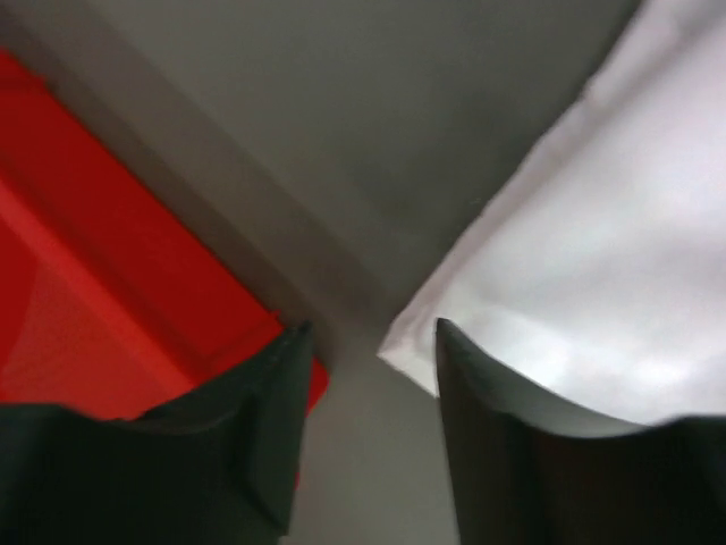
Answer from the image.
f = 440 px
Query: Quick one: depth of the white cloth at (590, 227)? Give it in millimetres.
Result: Approx. 155 mm
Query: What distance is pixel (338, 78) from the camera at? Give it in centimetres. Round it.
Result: Approx. 18 cm
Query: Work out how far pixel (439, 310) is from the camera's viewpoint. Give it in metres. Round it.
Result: Approx. 0.18 m
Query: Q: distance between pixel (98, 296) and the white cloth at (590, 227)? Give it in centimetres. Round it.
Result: Approx. 19 cm
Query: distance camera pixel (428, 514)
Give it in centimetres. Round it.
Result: Approx. 23 cm
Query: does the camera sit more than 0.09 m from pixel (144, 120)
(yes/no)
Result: Yes
